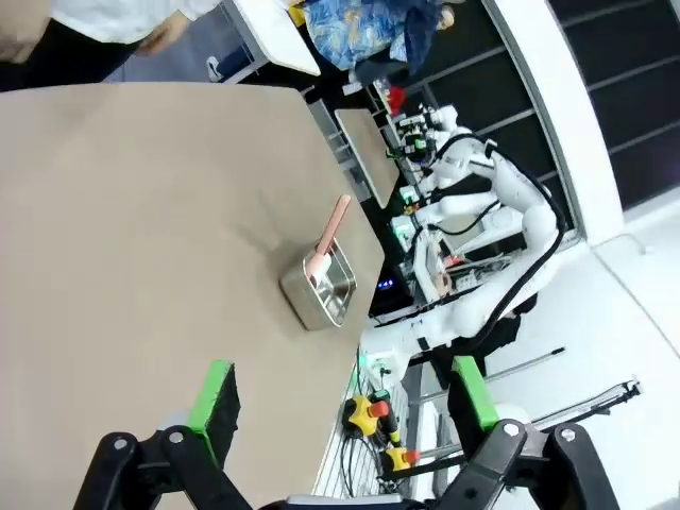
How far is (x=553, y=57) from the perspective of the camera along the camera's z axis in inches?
126.97

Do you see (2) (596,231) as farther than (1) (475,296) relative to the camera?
Yes

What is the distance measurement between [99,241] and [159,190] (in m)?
0.124

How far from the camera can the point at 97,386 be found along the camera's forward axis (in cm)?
26.9

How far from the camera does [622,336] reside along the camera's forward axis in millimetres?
2492

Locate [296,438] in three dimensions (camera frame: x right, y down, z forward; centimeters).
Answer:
(-5.7, 24.0, 48.5)

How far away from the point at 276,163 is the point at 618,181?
4.416 meters

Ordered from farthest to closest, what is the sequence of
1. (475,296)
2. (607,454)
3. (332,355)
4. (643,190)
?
(643,190) → (607,454) → (475,296) → (332,355)

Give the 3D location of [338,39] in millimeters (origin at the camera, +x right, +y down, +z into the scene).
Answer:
(-2, -1047, 1627)

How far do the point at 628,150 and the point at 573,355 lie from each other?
8.305 ft

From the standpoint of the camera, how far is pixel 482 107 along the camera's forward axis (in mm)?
3950

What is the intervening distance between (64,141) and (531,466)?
0.442 metres

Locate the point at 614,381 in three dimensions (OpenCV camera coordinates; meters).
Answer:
(2.002, 0.877, 2.208)

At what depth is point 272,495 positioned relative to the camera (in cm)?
39.5

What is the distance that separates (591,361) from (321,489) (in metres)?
2.729

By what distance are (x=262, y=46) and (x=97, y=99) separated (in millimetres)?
795

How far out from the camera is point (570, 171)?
3662 millimetres

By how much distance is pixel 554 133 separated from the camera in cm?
361.5

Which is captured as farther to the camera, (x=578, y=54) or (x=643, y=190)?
(x=643, y=190)

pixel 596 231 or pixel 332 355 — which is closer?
pixel 332 355

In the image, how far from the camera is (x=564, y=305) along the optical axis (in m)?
3.281

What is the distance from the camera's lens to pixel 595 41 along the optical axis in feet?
9.821

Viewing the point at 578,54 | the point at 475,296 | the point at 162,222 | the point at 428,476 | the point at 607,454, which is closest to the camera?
the point at 162,222
